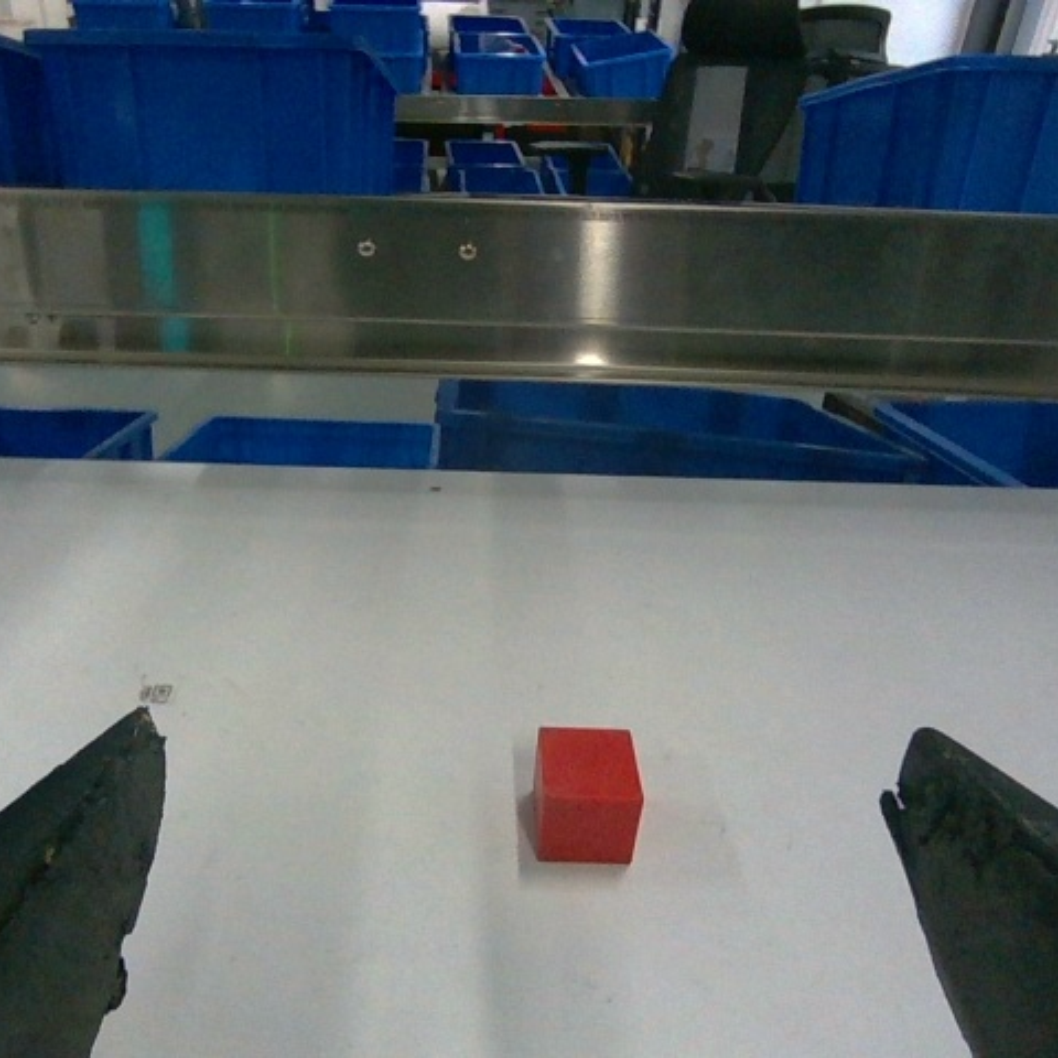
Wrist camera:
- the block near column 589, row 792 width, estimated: 3.8 centimeters.
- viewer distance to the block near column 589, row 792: 31.3 centimeters.
